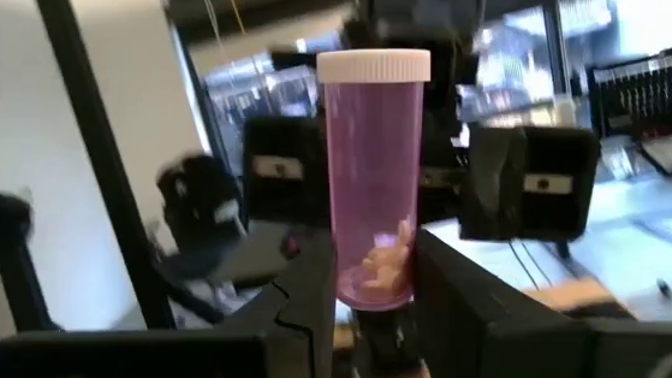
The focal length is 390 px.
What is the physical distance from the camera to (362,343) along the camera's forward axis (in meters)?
0.671

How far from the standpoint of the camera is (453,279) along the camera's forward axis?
7.5 centimetres

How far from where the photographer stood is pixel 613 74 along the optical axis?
75.20 inches

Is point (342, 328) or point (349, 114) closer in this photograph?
point (349, 114)

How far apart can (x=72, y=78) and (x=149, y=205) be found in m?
2.775

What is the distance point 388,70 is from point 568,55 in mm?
3662

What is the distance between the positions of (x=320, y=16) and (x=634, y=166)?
9.613 feet

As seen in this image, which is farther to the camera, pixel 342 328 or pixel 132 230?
pixel 342 328

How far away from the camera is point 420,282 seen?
0.293ft

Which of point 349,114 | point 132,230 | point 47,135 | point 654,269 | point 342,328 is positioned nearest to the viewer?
point 349,114

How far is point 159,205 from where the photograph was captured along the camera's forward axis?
3101 mm

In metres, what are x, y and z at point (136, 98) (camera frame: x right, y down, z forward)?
(-1.528, -0.696, 2.949)

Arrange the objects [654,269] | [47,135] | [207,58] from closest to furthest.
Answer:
[654,269]
[47,135]
[207,58]

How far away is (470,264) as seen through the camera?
83 mm

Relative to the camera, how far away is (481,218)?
16.8cm

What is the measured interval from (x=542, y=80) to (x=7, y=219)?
11.315 feet

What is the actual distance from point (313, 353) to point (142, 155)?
3345mm

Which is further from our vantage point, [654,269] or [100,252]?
[100,252]

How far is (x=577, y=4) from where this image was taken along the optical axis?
2936 mm

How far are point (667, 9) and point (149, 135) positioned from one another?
160.29 inches

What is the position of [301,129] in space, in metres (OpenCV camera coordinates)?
(-0.018, -0.031, 0.203)

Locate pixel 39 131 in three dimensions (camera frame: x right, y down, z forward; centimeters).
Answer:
(-185.0, -35.6, 239.2)

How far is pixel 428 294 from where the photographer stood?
0.084 m
